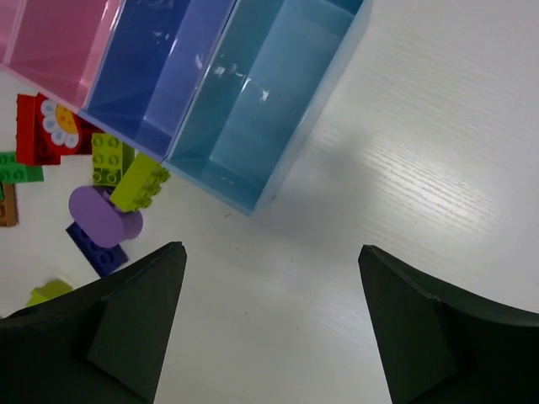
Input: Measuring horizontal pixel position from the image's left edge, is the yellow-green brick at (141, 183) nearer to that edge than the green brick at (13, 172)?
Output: No
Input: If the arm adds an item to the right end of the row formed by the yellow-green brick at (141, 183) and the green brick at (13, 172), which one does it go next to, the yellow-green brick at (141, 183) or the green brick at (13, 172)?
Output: The yellow-green brick
